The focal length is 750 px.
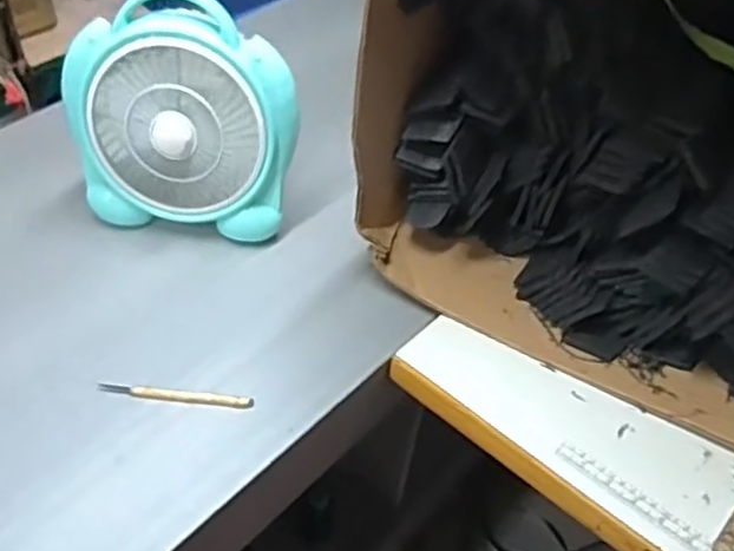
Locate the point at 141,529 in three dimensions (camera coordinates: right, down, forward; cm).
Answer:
(-18.7, 21.0, 59.2)

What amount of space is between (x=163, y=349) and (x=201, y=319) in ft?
0.175

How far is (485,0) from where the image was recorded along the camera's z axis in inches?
28.05

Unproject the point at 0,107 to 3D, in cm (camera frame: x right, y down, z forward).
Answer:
(-49.0, -22.0, 99.0)

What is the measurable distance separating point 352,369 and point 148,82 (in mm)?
346

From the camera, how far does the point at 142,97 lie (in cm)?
75.8

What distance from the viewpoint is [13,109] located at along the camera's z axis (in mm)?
988

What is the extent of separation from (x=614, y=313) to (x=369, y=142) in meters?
0.292

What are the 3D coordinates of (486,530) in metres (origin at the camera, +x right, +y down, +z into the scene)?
(0.221, 0.485, 1.410)

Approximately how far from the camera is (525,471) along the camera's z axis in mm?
692

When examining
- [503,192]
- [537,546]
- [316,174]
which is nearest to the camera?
[503,192]

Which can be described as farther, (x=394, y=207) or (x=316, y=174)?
(x=316, y=174)

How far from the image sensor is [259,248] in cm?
85.1

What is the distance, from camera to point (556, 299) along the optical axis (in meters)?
0.778

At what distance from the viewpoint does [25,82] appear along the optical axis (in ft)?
3.320

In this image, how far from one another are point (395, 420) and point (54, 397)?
20.60 inches

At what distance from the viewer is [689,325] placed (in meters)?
0.711

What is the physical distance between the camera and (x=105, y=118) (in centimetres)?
80.5

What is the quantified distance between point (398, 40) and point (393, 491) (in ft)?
2.236

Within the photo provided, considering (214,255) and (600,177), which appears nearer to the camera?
(600,177)

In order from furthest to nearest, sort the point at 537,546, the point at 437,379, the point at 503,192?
the point at 537,546, the point at 503,192, the point at 437,379

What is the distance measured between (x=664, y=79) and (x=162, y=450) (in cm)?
56.8

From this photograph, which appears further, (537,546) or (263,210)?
(537,546)
